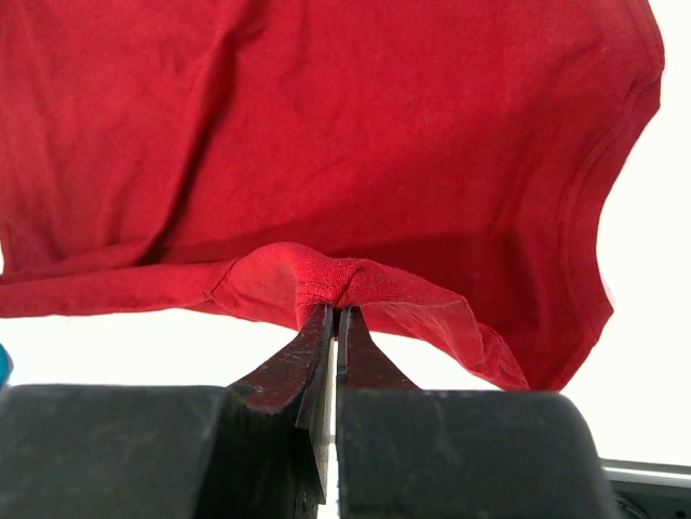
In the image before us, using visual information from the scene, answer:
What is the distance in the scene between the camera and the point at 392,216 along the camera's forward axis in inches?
13.23

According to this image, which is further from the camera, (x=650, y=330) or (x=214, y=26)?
(x=214, y=26)

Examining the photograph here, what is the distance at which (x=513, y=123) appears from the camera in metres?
0.292

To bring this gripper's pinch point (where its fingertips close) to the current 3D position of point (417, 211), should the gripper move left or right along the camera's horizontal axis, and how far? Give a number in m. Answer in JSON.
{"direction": "right", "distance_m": 0.054}

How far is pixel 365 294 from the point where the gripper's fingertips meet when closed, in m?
0.011

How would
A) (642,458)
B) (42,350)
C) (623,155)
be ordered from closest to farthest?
(623,155) → (642,458) → (42,350)

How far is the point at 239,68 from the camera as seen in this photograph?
13.48 inches

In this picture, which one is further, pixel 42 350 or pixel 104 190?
pixel 42 350

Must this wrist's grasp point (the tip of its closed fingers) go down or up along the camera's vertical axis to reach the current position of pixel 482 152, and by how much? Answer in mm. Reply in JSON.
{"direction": "up", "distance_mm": 93}

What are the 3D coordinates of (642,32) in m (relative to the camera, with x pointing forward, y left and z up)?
(0.255, -0.175, 0.136)

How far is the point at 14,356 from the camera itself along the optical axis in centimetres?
53.0

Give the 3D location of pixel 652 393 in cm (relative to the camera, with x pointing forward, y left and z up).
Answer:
(30.4, -21.6, -9.8)

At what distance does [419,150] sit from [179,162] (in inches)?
8.42

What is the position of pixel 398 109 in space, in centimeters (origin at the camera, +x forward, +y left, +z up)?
(31.7, -3.3, 11.0)

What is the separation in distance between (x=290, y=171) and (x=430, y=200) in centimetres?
11.8

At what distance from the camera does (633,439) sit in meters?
0.316

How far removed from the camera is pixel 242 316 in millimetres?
395

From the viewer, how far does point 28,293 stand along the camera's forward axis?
0.467 m

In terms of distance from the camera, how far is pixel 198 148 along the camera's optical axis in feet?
1.222

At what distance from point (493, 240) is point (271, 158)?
192mm

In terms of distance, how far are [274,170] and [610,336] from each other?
0.951 feet

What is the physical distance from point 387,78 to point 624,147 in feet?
0.553

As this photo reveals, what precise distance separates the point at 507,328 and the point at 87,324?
0.445m

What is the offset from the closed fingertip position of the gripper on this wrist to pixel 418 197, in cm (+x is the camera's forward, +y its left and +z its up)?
(17.7, -5.4, 6.4)

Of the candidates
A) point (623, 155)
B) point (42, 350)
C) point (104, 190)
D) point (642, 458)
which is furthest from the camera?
point (42, 350)

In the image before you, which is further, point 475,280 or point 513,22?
point 475,280

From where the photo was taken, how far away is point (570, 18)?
265 mm
